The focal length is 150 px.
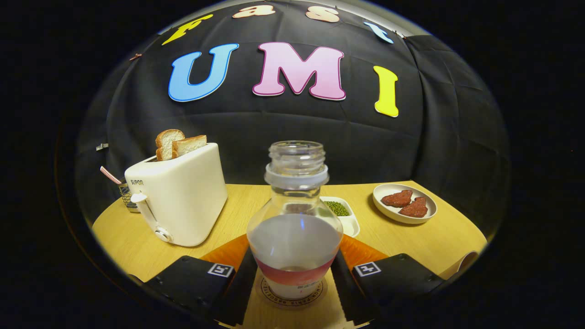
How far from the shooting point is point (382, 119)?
54.7 cm

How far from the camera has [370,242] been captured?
21.2 centimetres

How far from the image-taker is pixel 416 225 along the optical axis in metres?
0.23

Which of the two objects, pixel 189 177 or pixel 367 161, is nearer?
pixel 189 177

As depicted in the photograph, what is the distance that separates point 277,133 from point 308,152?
1.467ft

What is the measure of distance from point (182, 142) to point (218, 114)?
0.30 m

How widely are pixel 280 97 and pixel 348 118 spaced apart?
10.61 inches

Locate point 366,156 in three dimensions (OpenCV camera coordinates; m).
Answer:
(0.301, -0.069, 0.588)

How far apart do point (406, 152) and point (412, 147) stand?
2.77 inches

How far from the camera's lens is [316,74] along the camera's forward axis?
44.0 centimetres

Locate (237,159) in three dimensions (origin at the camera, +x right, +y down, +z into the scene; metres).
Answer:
(-0.203, -0.045, 0.497)

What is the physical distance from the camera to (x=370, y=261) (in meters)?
0.07

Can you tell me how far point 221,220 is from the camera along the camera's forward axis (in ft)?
0.86

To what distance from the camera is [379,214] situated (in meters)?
0.30

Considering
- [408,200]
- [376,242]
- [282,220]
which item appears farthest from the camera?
[408,200]

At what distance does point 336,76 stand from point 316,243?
613 mm

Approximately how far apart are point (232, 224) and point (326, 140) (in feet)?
1.44

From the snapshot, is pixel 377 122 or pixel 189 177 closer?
pixel 189 177

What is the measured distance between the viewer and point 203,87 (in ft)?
1.25

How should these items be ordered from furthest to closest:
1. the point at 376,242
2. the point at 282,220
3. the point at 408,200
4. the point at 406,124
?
the point at 406,124
the point at 408,200
the point at 376,242
the point at 282,220

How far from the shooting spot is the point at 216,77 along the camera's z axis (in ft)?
1.25

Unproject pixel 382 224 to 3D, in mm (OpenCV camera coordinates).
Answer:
(184, 130, 259)

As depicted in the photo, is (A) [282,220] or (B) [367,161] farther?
(B) [367,161]
